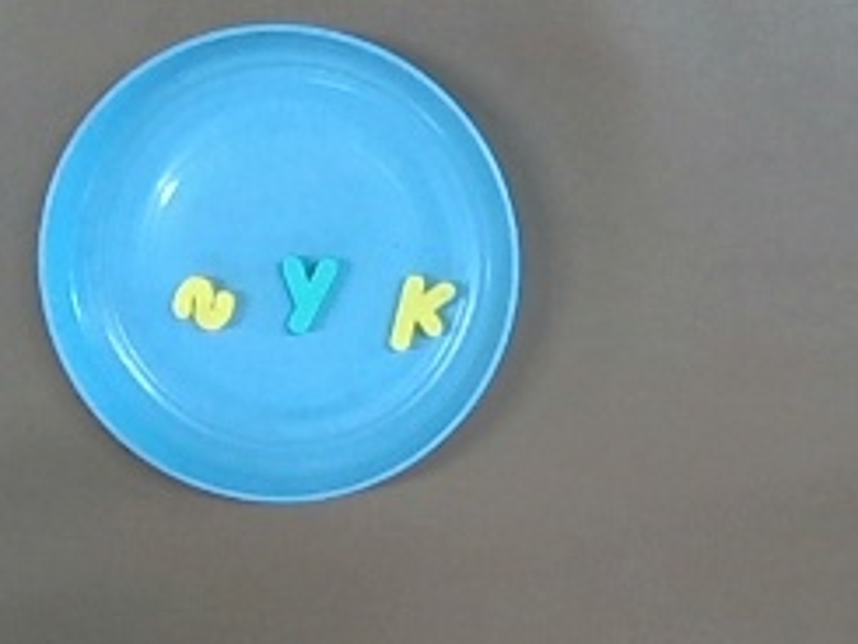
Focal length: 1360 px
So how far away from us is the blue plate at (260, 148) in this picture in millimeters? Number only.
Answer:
575
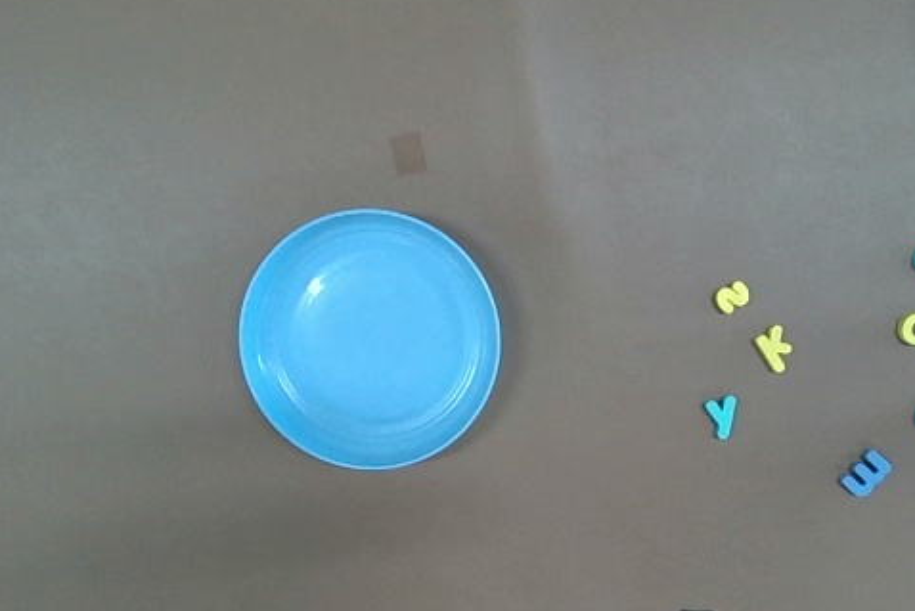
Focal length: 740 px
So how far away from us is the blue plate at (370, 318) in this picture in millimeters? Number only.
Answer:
579
